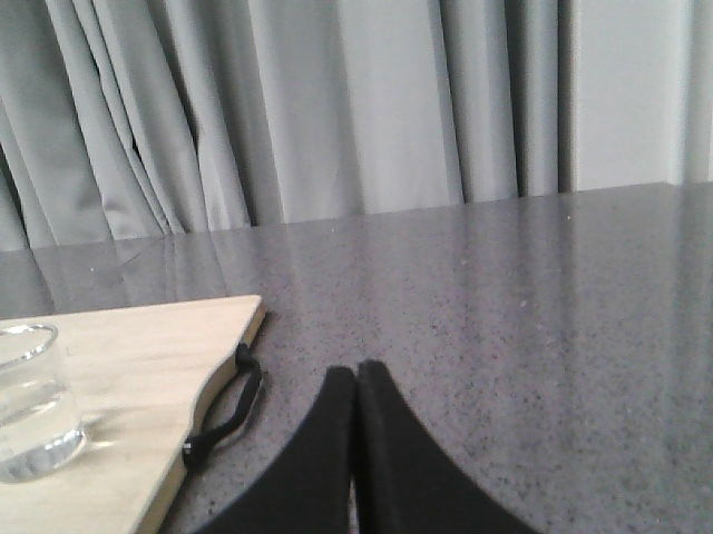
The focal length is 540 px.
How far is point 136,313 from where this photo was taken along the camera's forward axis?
1.469 feet

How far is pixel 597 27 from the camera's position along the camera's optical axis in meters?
0.659

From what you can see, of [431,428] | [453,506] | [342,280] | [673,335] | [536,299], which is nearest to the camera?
[453,506]

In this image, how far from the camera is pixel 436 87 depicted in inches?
26.98

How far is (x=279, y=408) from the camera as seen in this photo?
31.6cm

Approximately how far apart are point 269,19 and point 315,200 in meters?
0.231

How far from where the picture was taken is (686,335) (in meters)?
0.337

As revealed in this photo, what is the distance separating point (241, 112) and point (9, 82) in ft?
0.962

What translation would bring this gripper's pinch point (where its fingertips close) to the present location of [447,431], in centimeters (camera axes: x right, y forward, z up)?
(4.3, 15.9, -5.7)

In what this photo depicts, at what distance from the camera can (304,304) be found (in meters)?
0.465

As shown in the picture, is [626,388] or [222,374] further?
[222,374]

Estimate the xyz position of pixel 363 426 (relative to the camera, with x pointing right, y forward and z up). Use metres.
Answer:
(0.000, 0.089, -0.028)

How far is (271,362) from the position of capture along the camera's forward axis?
372mm

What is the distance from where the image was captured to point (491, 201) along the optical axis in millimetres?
732

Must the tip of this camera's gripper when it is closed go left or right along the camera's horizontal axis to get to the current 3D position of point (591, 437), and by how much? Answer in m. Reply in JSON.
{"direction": "right", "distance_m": 0.108}

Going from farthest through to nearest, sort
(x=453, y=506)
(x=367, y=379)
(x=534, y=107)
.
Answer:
1. (x=534, y=107)
2. (x=367, y=379)
3. (x=453, y=506)

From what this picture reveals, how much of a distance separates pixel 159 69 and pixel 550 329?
0.593 m

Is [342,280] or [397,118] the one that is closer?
[342,280]

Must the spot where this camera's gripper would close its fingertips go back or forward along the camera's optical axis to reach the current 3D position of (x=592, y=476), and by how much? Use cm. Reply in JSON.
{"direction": "forward", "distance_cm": 11.8}

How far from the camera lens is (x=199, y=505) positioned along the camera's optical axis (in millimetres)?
248

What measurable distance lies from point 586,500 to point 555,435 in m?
0.042

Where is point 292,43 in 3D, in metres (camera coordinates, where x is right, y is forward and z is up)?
(-0.085, 0.679, 0.262)

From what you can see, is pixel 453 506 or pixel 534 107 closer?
pixel 453 506

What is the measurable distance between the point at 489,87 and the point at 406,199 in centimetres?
17.7

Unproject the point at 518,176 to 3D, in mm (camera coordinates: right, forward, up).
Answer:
(214, 741, 107)

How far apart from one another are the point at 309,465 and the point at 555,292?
1.255 ft

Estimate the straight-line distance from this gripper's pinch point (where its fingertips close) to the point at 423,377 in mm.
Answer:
218
